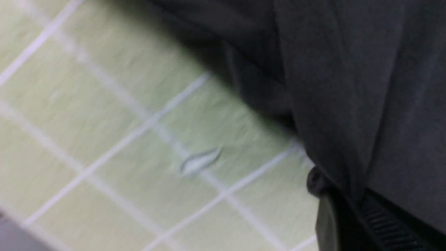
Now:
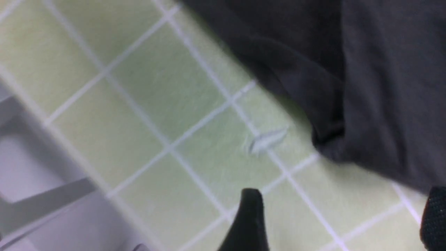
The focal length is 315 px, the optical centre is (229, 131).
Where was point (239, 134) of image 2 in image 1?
[166, 155]
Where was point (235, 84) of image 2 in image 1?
[153, 101]
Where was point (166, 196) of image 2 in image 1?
[91, 222]
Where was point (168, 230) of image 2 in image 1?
out of view
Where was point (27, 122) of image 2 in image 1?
out of view
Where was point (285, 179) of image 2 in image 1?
[223, 198]
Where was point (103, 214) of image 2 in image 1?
hidden
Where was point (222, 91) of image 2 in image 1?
[138, 109]
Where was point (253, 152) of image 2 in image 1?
[185, 173]
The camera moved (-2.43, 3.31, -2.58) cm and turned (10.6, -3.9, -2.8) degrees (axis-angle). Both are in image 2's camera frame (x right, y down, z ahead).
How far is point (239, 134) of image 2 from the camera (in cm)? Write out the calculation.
In image 1: (166, 155)
Lens distortion: small
With the camera's turn undone = (166, 155) rotated by (-10.6, 3.9, 2.8) degrees = (184, 212)
Disparity in y = 212 − 134 = 78 px
Pixels from centre = 212 − 131 = 81 px
Depth = (focal length × move down − pixels from centre × move ahead) ÷ disparity = (315 × 3.31 − 81 × (-2.58)) ÷ 78 = (1042.65 − (-208.98)) ÷ 78 = 1251.63 ÷ 78 = 16.0 cm
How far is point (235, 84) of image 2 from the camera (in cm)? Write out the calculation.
In image 1: (153, 101)
Lens distortion: small
With the camera's turn undone = (153, 101) rotated by (-10.6, 3.9, 2.8) degrees = (176, 156)
Disparity in y = 156 − 84 = 72 px
Pixels from centre = 156 − 131 = 25 px
Depth = (focal length × move down − pixels from centre × move ahead) ÷ disparity = (315 × 3.31 − 25 × (-2.58)) ÷ 72 = (1042.65 − (-64.5)) ÷ 72 = 1107.15 ÷ 72 = 15.4 cm
